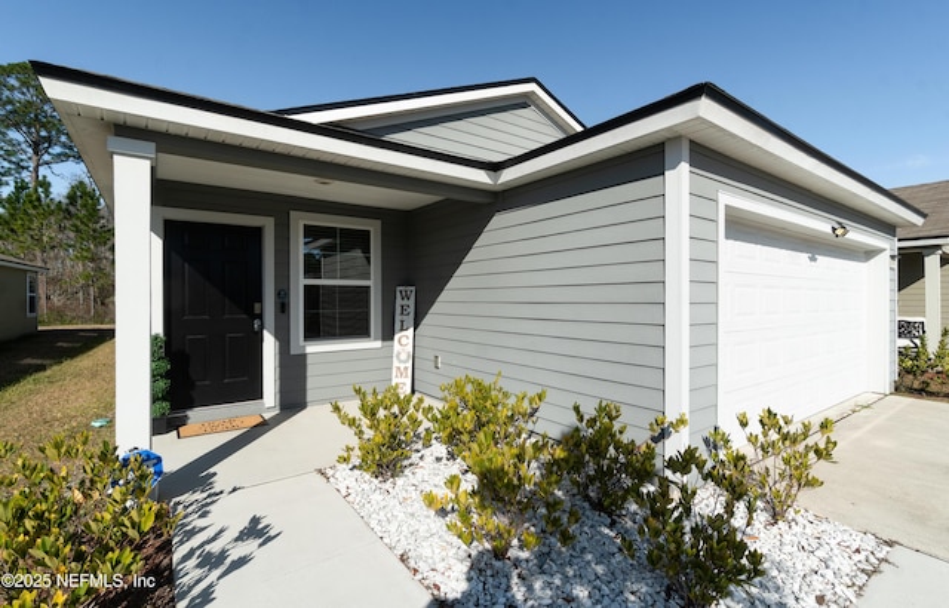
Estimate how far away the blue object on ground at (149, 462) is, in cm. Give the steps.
Edges: (126, 452), (161, 479)
Real size ≈ 27.2 cm
Size in pixels = √((161 - 126)² + (479 - 452)²) = 44 px
Focal length ≈ 440 px
Distance from the camera = focal length × real size / size in pixels = 440 × 27.2 / 44 = 272.0 cm
